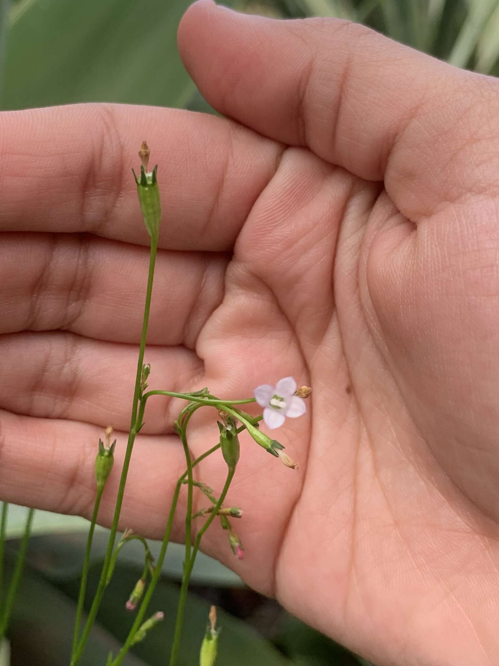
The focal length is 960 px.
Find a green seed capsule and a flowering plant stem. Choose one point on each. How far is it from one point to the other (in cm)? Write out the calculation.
Green seed capsule: at (149, 200), depth ≈ 12.3 cm
Flowering plant stem: at (86, 569), depth ≈ 14.1 cm
Offset in the image plane ≈ 5.3 cm
Depth offset = 14.1 − 12.3 = 1.8 cm
Distance = √(offset in the image plane² + depth offset²) = √(5.3² + 1.8²) = 5.6 cm
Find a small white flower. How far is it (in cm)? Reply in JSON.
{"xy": [279, 401], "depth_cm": 12.6}
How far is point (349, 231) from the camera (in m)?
0.155
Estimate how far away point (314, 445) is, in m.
0.160
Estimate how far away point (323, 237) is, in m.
0.157
